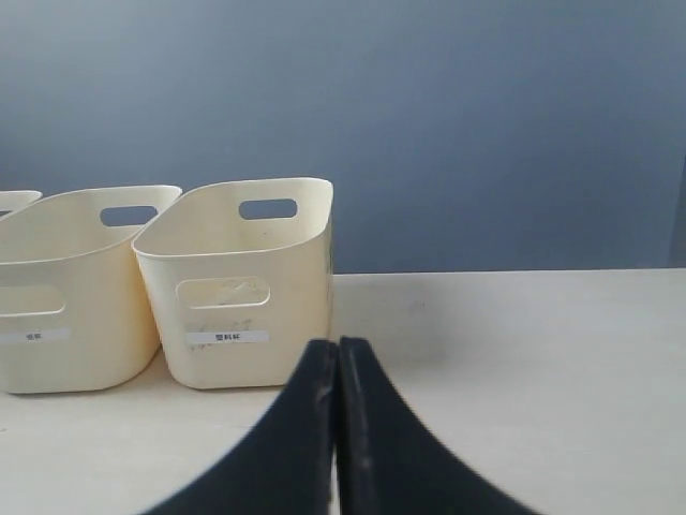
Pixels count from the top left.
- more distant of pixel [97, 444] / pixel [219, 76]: pixel [219, 76]
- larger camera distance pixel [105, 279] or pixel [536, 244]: pixel [536, 244]
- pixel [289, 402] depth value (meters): 0.087
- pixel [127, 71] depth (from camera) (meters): 0.921
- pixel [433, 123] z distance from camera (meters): 0.909
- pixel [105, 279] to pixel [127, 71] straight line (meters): 0.576
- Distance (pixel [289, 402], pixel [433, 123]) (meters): 0.867
